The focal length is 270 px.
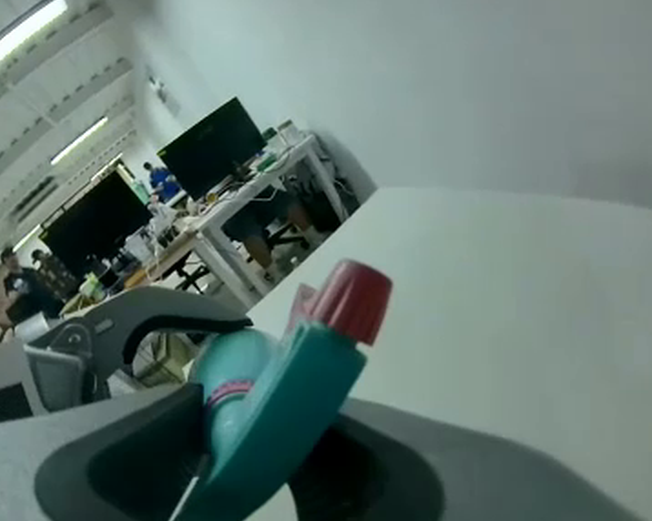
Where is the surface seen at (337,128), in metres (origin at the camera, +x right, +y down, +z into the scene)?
(0.097, -0.780, 1.577)

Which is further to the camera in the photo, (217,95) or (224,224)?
(217,95)

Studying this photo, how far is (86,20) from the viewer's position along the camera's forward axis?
137.8 cm

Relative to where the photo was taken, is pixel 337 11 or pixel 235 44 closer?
pixel 337 11

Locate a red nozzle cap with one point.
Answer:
[352, 301]

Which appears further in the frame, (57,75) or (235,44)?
(57,75)

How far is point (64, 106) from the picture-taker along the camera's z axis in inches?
90.12

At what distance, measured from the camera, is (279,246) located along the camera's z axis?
2.323 m

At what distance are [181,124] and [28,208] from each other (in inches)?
137.99

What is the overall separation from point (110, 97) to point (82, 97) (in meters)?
0.819

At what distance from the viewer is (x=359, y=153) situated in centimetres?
163.4

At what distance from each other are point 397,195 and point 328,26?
3.386 feet

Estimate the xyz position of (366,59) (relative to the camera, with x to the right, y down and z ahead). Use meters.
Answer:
(0.231, -0.890, 1.104)

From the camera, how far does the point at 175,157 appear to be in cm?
129.9

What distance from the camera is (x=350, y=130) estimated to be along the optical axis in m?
1.526

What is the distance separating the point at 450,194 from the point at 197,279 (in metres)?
2.518

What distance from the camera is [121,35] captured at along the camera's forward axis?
5.798ft

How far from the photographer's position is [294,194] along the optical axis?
199.1cm
